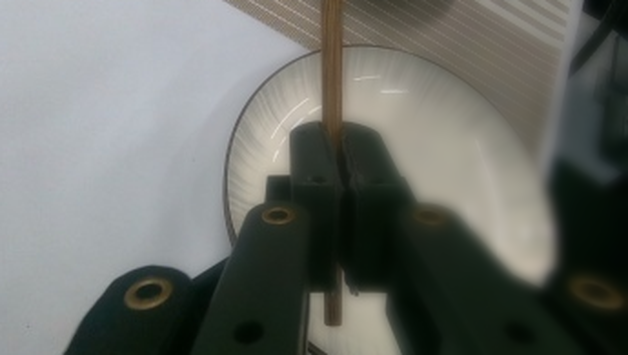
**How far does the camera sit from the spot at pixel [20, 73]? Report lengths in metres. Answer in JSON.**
{"result_m": 0.214}

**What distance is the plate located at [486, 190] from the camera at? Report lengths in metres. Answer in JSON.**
{"result_m": 0.246}

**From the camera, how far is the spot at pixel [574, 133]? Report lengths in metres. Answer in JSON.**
{"result_m": 1.359}

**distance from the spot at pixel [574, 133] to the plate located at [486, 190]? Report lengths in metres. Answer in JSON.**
{"result_m": 1.372}

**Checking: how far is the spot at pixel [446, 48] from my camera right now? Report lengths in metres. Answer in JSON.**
{"result_m": 0.311}

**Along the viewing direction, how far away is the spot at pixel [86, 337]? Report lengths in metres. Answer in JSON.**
{"result_m": 0.053}

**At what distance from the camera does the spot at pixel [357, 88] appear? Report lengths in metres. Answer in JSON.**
{"result_m": 0.244}

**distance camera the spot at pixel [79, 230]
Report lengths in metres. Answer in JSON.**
{"result_m": 0.192}

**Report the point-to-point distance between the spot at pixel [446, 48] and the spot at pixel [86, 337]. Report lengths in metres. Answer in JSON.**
{"result_m": 0.317}

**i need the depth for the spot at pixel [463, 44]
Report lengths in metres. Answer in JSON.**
{"result_m": 0.318}

